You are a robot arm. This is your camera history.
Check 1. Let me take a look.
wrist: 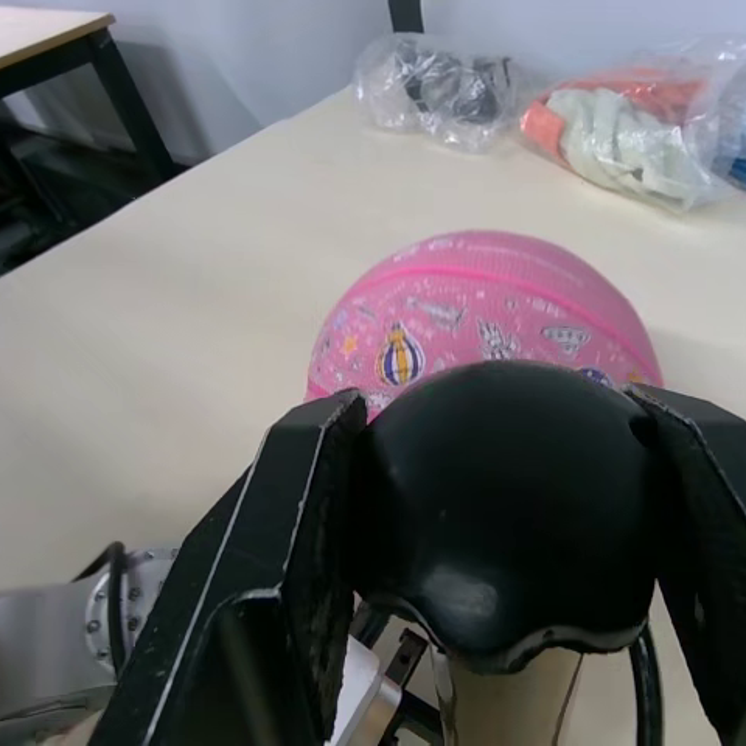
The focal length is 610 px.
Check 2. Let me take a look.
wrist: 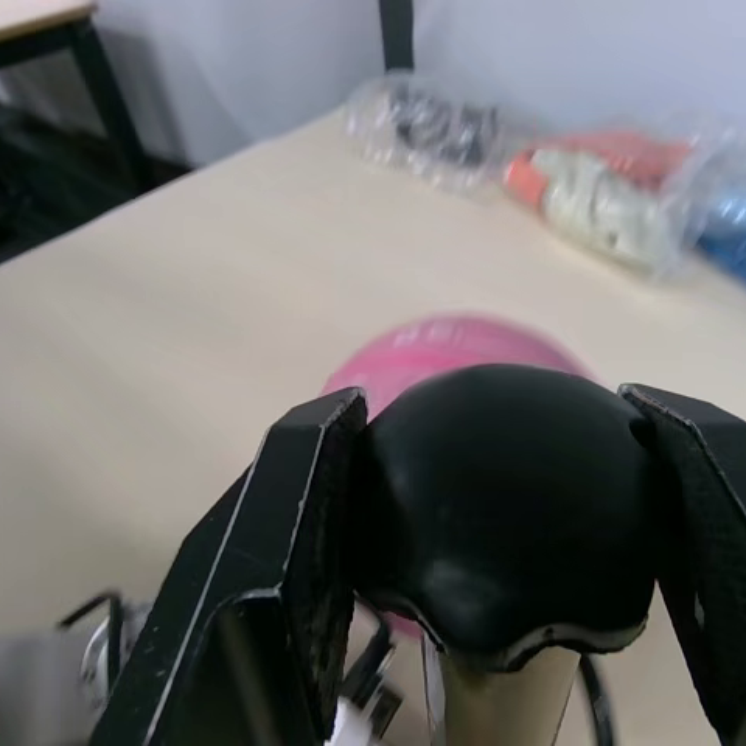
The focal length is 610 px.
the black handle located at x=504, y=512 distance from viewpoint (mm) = 70
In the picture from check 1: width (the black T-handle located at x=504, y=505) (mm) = 39
